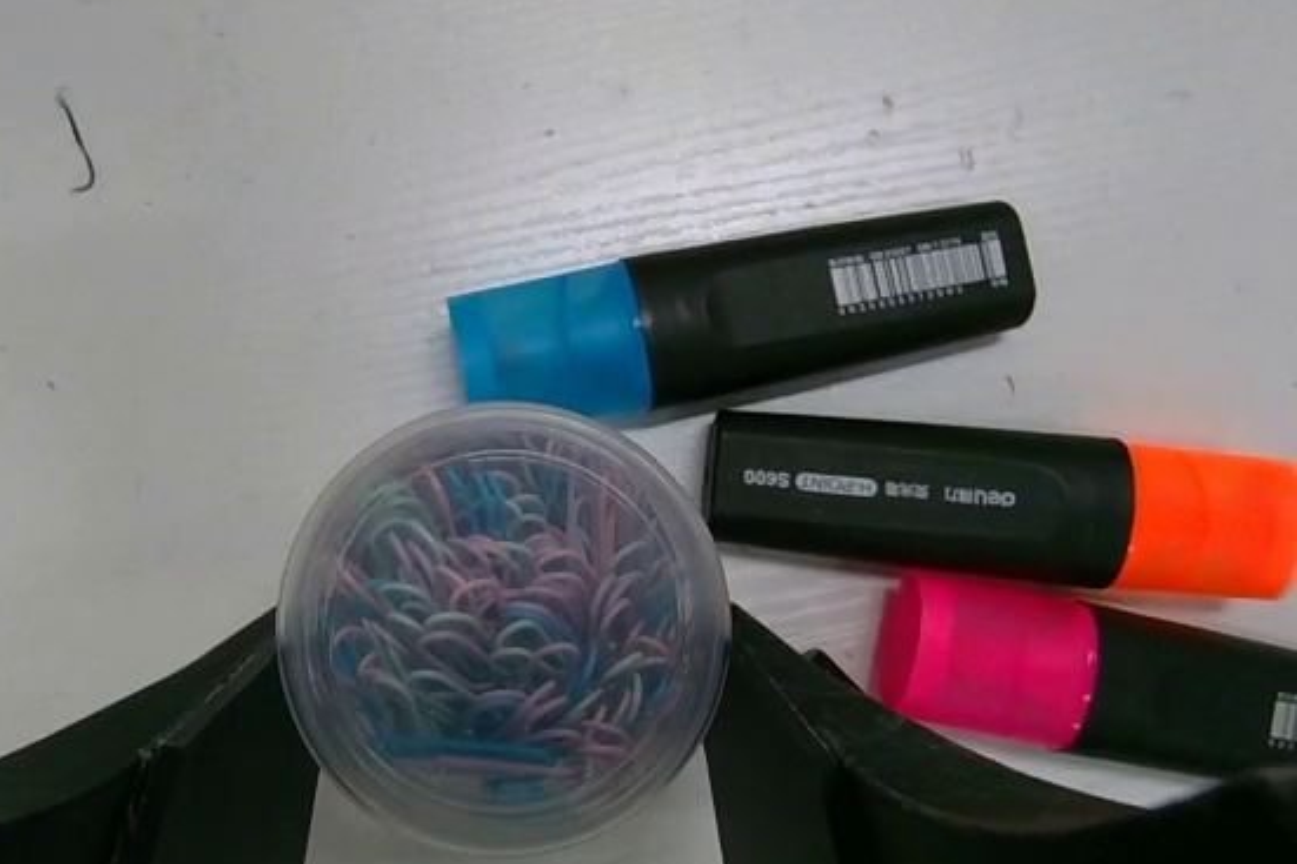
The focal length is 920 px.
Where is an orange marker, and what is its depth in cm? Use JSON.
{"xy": [1058, 509], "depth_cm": 15.9}
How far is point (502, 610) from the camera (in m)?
0.123
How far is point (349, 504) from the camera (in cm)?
12.6
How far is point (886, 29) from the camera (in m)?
0.179
